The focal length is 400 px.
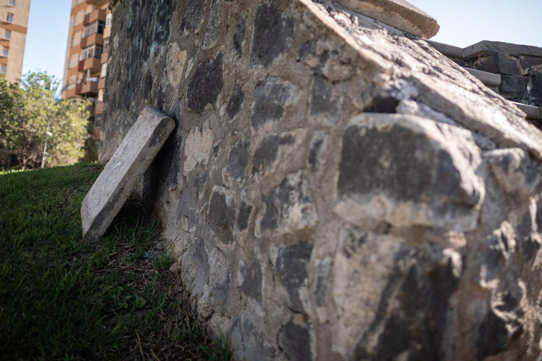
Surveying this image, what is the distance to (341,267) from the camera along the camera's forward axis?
3.56 ft

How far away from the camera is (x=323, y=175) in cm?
121

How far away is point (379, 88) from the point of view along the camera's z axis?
3.68ft

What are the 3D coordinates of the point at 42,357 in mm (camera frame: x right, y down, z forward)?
(-823, 636, 1488)

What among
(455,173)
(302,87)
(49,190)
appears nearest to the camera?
(455,173)

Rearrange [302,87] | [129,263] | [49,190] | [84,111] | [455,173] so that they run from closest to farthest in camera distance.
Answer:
[455,173]
[302,87]
[129,263]
[49,190]
[84,111]

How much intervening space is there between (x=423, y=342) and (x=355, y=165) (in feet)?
1.53

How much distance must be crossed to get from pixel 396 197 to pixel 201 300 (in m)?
1.07

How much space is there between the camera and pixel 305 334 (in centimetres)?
121

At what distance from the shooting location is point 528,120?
303 cm

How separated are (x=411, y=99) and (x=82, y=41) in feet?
89.3

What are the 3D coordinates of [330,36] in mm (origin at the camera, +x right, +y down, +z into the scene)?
(191, -466, 1276)

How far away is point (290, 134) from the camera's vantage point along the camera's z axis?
4.48 feet

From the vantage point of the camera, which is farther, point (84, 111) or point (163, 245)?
point (84, 111)

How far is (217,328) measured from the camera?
1623 millimetres

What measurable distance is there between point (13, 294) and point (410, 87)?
6.03 ft

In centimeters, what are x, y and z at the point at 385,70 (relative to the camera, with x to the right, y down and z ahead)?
(33, -32, 115)

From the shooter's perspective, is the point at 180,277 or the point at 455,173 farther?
the point at 180,277

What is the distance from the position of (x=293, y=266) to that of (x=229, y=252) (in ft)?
1.44

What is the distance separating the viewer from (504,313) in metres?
1.14

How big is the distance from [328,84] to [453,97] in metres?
0.39

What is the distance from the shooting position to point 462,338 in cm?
105
